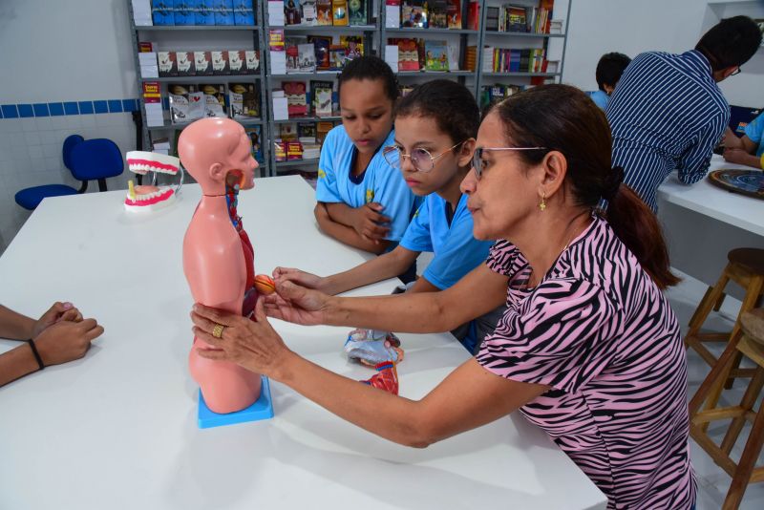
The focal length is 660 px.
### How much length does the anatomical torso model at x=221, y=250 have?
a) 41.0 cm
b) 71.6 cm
a

